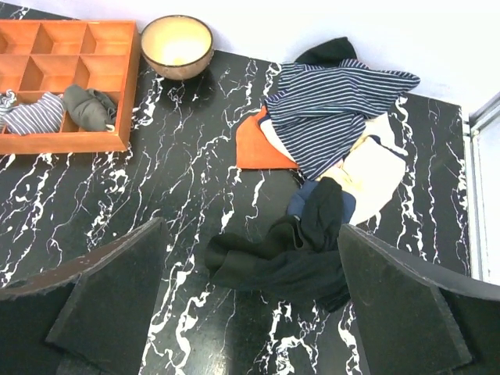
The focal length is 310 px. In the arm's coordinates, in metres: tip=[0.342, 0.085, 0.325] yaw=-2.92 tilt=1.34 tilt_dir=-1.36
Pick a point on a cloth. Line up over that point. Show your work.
Cloth: pixel (295, 266)
Going straight down, the gripper lands at: (242, 305)
Offset right in the picture: about 0.066 m
Offset up in the picture: about 0.040 m
Picture right, in the arm's axes = (cos(yaw), sin(yaw)) = (cos(-2.92), sin(-2.92)) = (-0.976, -0.220)
Picture up, in the arm's axes = (-sin(yaw), cos(yaw)) = (0.220, -0.976)
Move = offset right * picture right + offset up * picture up = 0.066 * (-0.976, -0.220) + 0.040 * (0.220, -0.976) = (-0.056, -0.054) m
Goal = tip + move = (0.342, 0.085) + (-0.056, -0.054) = (0.286, 0.031) m
Length of the move = sqrt((-0.056)^2 + (-0.054)^2) = 0.078 m
Lined up to begin with (within 0.02 m)? 0.078 >= 0.02, so no
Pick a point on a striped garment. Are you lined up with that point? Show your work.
Striped garment: pixel (320, 108)
Going straight down, the gripper lands at: (242, 305)
Offset right in the picture: about 0.116 m
Offset up in the picture: about 0.277 m
Picture right, in the arm's axes = (cos(yaw), sin(yaw)) = (cos(-2.92), sin(-2.92)) = (-0.976, -0.220)
Picture up, in the arm's axes = (-sin(yaw), cos(yaw)) = (0.220, -0.976)
Move = offset right * picture right + offset up * picture up = 0.116 * (-0.976, -0.220) + 0.277 * (0.220, -0.976) = (-0.052, -0.296) m
Goal = tip + move = (0.342, 0.085) + (-0.052, -0.296) = (0.290, -0.211) m
Length of the move = sqrt((-0.052)^2 + (-0.296)^2) = 0.301 m
Lined up (within 0.02 m)? 0.301 >= 0.02, so no
